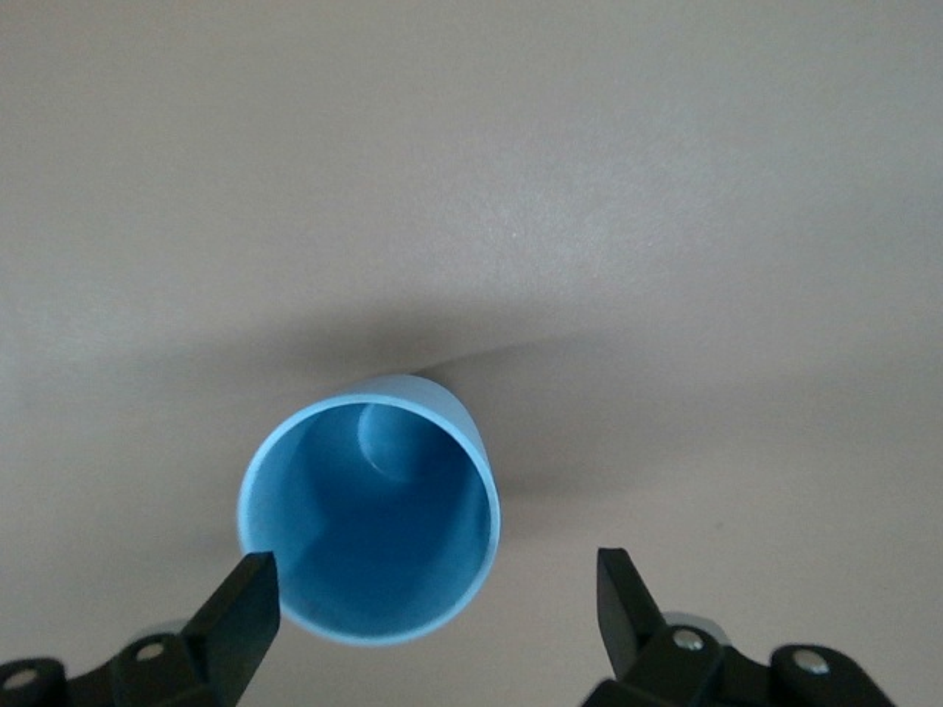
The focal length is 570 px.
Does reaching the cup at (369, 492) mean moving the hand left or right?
Left.
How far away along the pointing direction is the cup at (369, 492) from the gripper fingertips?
9.6cm.
